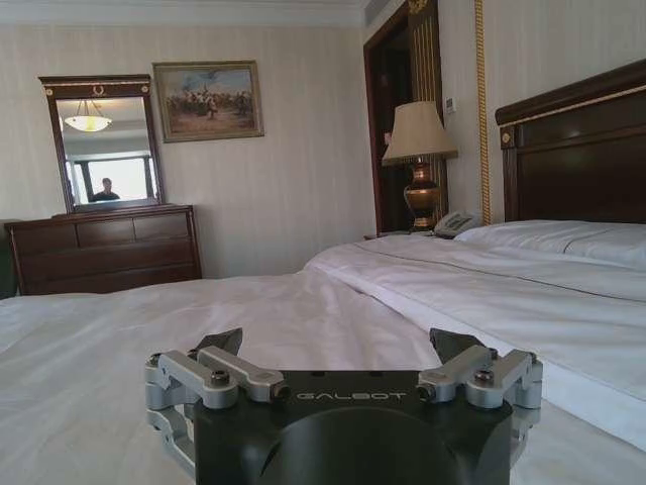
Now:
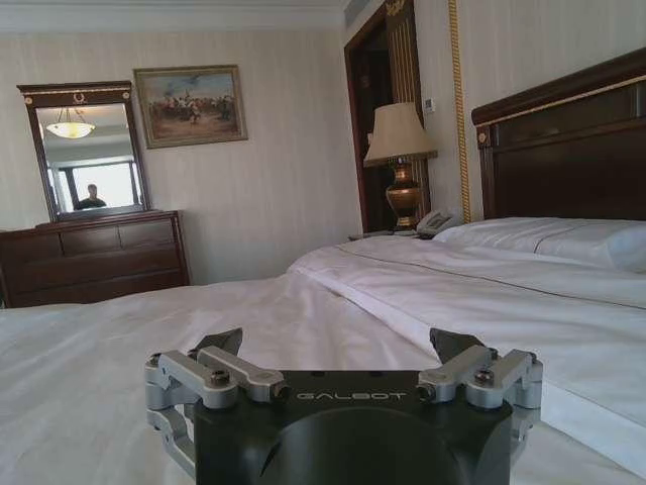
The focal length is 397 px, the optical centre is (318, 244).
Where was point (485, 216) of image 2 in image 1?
[506, 218]
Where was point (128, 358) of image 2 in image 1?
[149, 348]
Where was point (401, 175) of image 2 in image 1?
[419, 175]
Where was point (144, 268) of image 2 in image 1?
[158, 261]
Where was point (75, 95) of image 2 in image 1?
[94, 87]
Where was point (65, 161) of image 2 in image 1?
[81, 154]
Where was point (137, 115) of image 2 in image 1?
[155, 109]
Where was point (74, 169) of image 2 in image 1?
[89, 162]
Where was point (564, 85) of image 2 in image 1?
[596, 84]
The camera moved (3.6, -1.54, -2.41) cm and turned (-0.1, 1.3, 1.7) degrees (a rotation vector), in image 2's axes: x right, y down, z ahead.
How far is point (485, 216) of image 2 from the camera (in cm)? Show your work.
In image 1: (506, 218)
Lens distortion: small
Without the rotation = (506, 218) rotated by (0.1, -1.3, -1.7) degrees = (494, 212)
Shift in x = 494 - 485 = 9 px, too small to triangulate
Depth by eye ≈ 193.6 cm
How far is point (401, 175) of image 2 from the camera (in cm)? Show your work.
In image 1: (419, 175)
Lens distortion: small
Without the rotation = (419, 175) rotated by (0.1, -1.3, -1.7) degrees = (407, 172)
Shift in x = 407 - 401 = 6 px, too small to triangulate
Depth by eye ≈ 232.0 cm
